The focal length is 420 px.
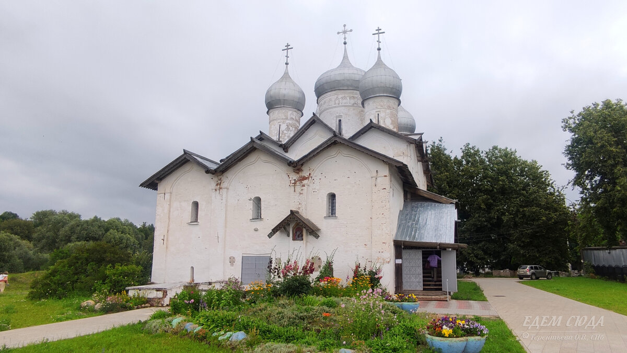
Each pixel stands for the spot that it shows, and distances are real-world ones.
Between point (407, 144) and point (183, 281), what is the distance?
11.0 m

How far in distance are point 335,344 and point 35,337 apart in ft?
18.8

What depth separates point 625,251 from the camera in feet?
81.4

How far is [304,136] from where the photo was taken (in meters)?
19.0

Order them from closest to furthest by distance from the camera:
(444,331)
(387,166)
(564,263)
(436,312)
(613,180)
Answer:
(444,331)
(436,312)
(387,166)
(613,180)
(564,263)

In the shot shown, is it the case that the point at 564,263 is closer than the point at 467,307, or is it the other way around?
the point at 467,307

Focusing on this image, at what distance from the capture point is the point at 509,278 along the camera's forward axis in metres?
29.9

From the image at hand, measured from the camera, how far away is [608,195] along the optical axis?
70.2 ft

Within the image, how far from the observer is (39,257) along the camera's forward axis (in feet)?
116

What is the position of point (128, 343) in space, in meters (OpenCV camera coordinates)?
(-3.13, 2.81, 7.07)

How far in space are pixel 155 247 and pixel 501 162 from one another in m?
26.1

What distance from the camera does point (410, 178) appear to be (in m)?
16.1

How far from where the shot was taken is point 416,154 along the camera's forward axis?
2077 cm

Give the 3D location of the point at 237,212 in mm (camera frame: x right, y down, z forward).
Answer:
(-2974, 1390, 16391)

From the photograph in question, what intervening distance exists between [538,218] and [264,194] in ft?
74.0

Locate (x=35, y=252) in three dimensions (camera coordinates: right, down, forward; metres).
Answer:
(-24.18, 6.64, 36.47)

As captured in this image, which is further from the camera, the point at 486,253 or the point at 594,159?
the point at 486,253

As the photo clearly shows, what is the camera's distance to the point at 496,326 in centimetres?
866

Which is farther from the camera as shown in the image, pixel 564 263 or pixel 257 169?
pixel 564 263

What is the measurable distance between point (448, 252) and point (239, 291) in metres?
8.78

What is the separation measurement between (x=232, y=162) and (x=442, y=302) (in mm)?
9252

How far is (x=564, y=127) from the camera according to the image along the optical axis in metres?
24.7

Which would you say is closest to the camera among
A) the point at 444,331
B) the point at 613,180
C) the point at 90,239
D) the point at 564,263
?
the point at 444,331
